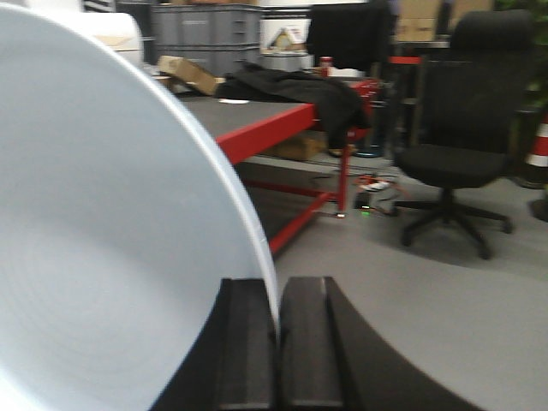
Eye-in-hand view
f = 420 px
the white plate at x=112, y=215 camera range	15 cm
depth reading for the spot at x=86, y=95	13 cm
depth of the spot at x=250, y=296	10 cm
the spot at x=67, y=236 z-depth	16 cm
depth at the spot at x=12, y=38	13 cm
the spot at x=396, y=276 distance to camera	146 cm
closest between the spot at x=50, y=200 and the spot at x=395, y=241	the spot at x=50, y=200
